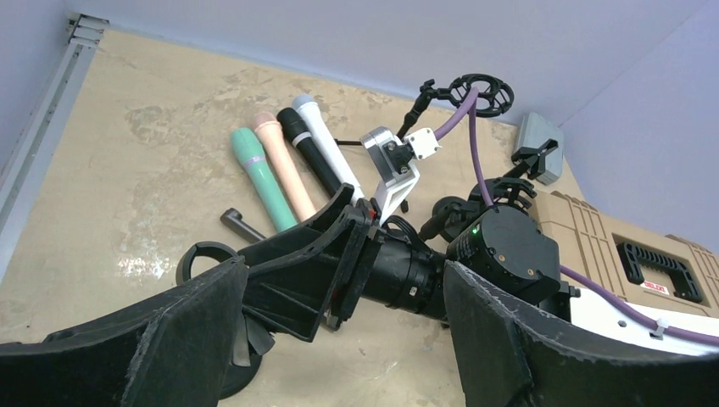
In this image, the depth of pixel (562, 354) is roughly 2.4 inches.
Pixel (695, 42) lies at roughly 30.5 inches from the camera.
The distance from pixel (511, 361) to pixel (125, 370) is 3.2 inches.
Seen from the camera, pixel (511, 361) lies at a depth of 3.2 inches.
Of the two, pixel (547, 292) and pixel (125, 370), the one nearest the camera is pixel (125, 370).
